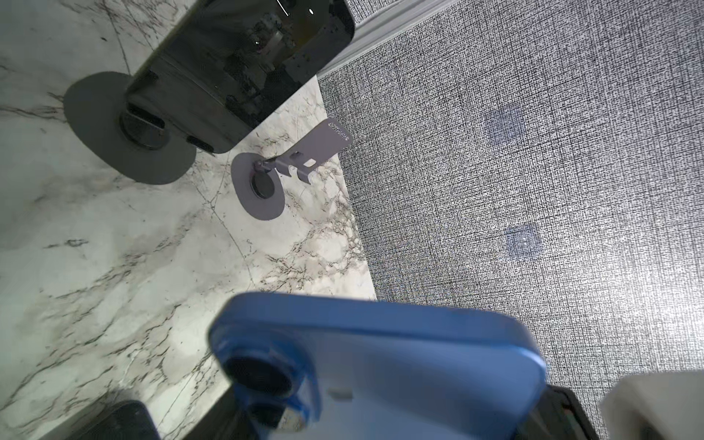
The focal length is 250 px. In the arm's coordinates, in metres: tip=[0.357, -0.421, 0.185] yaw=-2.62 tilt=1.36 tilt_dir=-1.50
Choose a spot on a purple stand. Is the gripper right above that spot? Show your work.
Purple stand: at (262, 186)
Spot straight below the gripper: (110, 388)
Offset right in the image ≈ 0.055 m
Offset up in the image ≈ 0.205 m
Image right, in the arm's axes = (cos(yaw), sin(yaw)) = (cos(-2.62), sin(-2.62)) = (-0.867, -0.498)
Image up, in the arm's axes = (-sin(yaw), cos(yaw)) = (0.498, -0.867)
Move = offset right × image right + offset up × image up = 0.055 × (-0.867, -0.498) + 0.205 × (0.498, -0.867) = (0.054, -0.205) m
New position = tip + move = (0.357, -0.421) + (0.054, -0.205) = (0.411, -0.626) m
Distance to move = √(0.054² + (-0.205)²) = 0.212 m
Lined up (within 0.02 m)? 0.212 ≥ 0.02, so no
